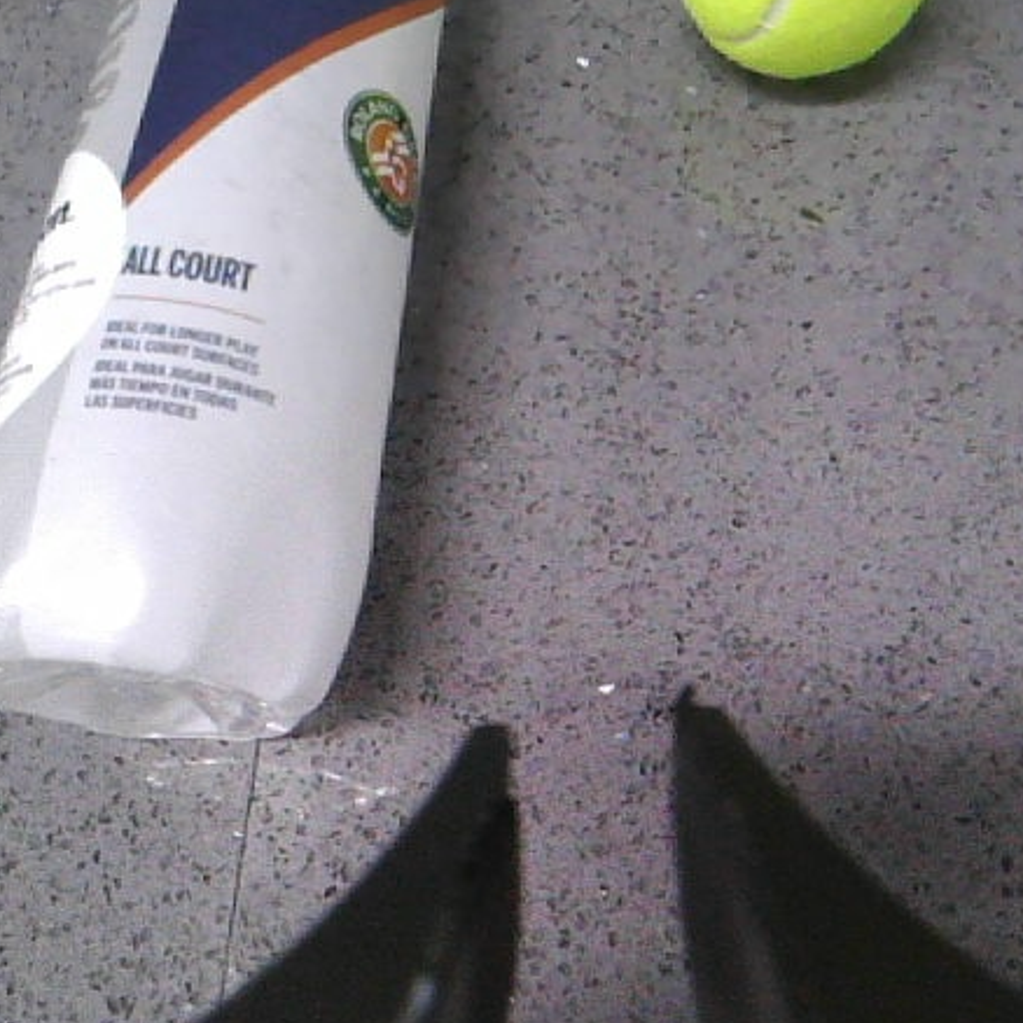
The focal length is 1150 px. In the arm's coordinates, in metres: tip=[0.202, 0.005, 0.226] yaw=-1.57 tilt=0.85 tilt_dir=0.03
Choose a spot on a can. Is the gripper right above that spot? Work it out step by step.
Can: pixel (211, 351)
Going straight down, the gripper lands at: (633, 947)
Offset right in the picture ≈ -0.069 m
Offset up in the picture ≈ 0.091 m
Picture right, in the arm's axes = (cos(yaw), sin(yaw)) = (cos(-1.57), sin(-1.57)) = (0.001, -1.000)
Picture up, in the arm's axes = (-sin(yaw), cos(yaw)) = (1.000, 0.001)
Move = offset right × picture right + offset up × picture up = -0.069 × (0.001, -1.000) + 0.091 × (1.000, 0.001) = (0.091, 0.069) m
New position = tip + move = (0.202, 0.005) + (0.091, 0.069) = (0.293, 0.074) m
Distance to move = √(0.091² + 0.069²) = 0.114 m
Lined up (within 0.02 m)? 0.114 ≥ 0.02, so no
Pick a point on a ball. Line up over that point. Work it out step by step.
Ball: pixel (809, 8)
Going straight down, the gripper lands at: (633, 947)
Offset right in the picture ≈ 0.051 m
Offset up in the picture ≈ 0.204 m
Picture right, in the arm's axes = (cos(yaw), sin(yaw)) = (cos(-1.57), sin(-1.57)) = (0.001, -1.000)
Picture up, in the arm's axes = (-sin(yaw), cos(yaw)) = (1.000, 0.001)
Move = offset right × picture right + offset up × picture up = 0.051 × (0.001, -1.000) + 0.204 × (1.000, 0.001) = (0.204, -0.051) m
New position = tip + move = (0.202, 0.005) + (0.204, -0.051) = (0.406, -0.046) m
Distance to move = √(0.204² + (-0.051)²) = 0.210 m
Lined up before moving (within 0.02 m)? 0.210 ≥ 0.02, so no
